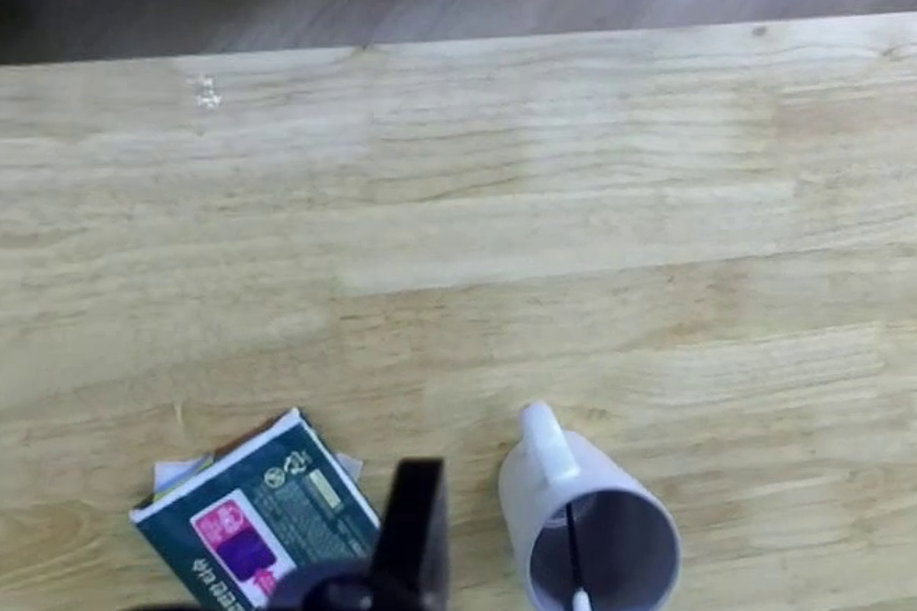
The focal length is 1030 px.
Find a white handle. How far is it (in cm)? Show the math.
Position in the image: (546, 443)
Edge pixels: (530, 406), (561, 479)
Size in the image = √((561 − 530)² + (479 − 406)²) = 79 px
Actual size ≈ 4.2 cm
Distance from the camera = focal length × actual size / size in the image = 1030 × 4.2 / 79 = 54.8 cm
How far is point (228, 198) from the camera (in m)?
0.570
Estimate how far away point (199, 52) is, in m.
1.246
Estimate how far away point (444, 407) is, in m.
0.624
